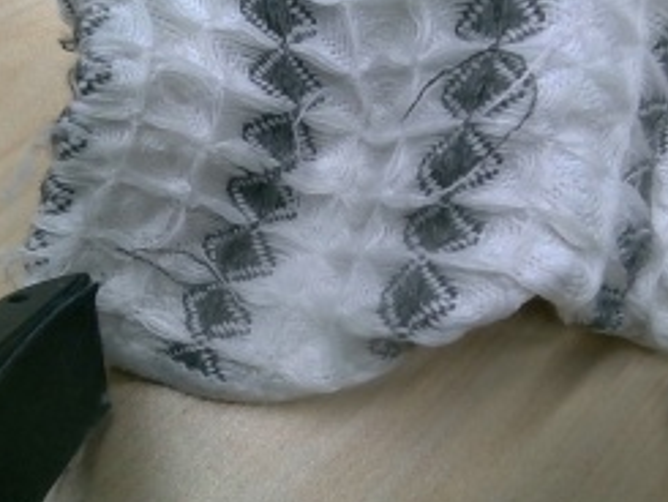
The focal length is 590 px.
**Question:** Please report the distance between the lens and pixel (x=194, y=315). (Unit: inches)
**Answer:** 3.5

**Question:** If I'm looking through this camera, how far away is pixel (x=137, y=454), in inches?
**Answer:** 3.8

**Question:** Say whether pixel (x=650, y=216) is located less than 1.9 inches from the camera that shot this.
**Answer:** nope

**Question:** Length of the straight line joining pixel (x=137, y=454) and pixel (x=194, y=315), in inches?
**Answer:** 1.1

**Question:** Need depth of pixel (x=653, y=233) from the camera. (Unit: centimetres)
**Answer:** 8.3

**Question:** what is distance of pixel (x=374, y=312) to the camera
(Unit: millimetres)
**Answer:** 80

